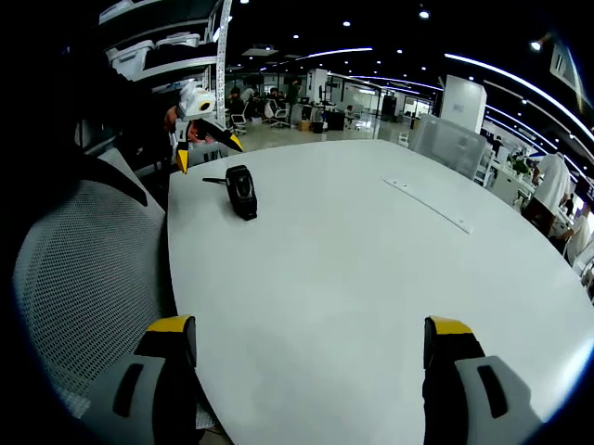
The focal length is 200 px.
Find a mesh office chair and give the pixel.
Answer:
(83, 278)

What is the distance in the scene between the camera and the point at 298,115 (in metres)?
4.650

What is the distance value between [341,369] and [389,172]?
2.045ft

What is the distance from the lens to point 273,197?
44.1cm

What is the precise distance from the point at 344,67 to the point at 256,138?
4.281m

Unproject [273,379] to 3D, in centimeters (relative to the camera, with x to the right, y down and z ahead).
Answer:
(-3.2, 15.7, 15.8)

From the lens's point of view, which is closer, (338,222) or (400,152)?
(338,222)

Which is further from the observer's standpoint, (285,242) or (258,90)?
(258,90)

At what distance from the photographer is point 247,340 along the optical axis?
19.2 centimetres

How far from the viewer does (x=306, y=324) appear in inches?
8.41

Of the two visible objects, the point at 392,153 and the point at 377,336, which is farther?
the point at 392,153

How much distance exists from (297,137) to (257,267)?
410.2cm

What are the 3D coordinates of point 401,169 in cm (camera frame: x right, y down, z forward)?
(37.6, -22.8, 67.2)

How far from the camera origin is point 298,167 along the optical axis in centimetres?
59.4

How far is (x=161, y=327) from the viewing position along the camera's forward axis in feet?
0.241

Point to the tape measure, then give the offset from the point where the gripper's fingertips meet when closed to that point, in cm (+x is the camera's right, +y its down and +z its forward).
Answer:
[241, 192], offset (-11.9, -12.8, 22.2)

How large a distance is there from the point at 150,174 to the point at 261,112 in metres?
5.037

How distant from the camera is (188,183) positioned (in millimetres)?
502

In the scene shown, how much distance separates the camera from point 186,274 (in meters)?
0.256
